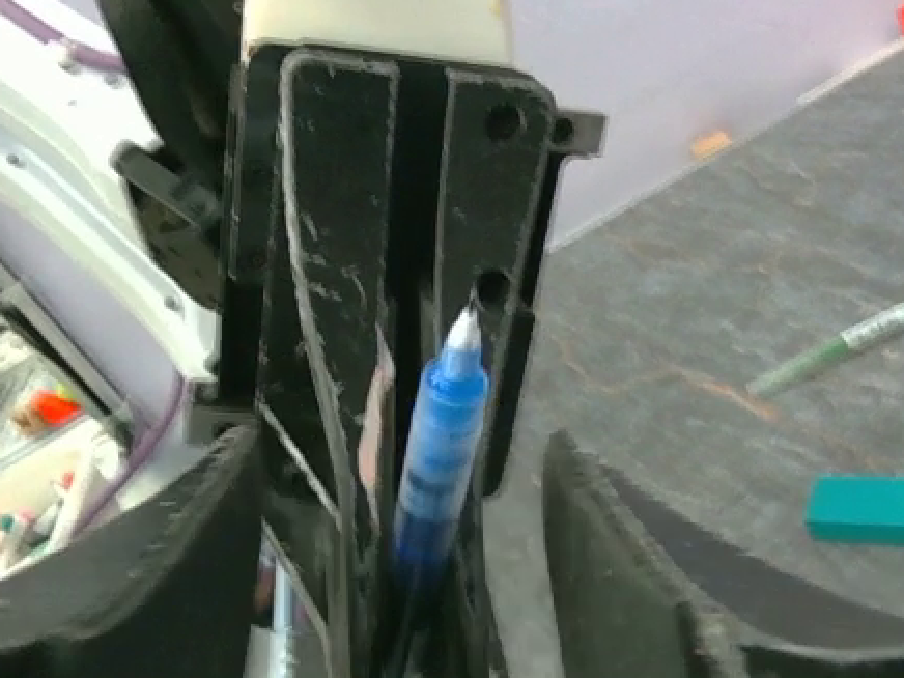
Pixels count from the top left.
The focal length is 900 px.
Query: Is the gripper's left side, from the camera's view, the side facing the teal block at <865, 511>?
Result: no
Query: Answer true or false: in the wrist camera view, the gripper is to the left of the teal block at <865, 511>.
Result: true
